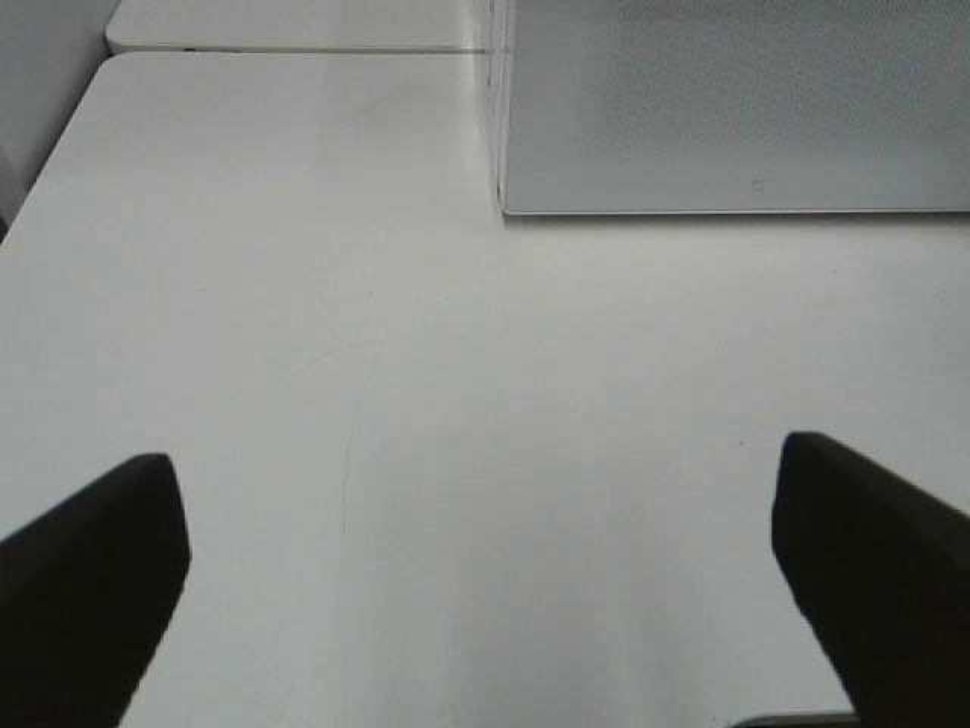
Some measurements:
In gripper-forward terms, how far away is the microwave seen at 634,106 from the tips? No need to be exact. Answer in a sentence.
Only counting the approach direction, the microwave seen at 634,106 is forward of the fingertip plane by 39 cm.
For the tool to point directly at the microwave seen at 634,106, does it move up or down in the camera picture? Answer in a sentence.
In this camera frame, the fingers aim at the microwave seen at 634,106 once they move up.
which way to nudge the arm for the microwave seen at 634,106, left or right
Answer in a sentence.
To bring the tool in line with the microwave seen at 634,106, nudge it right.
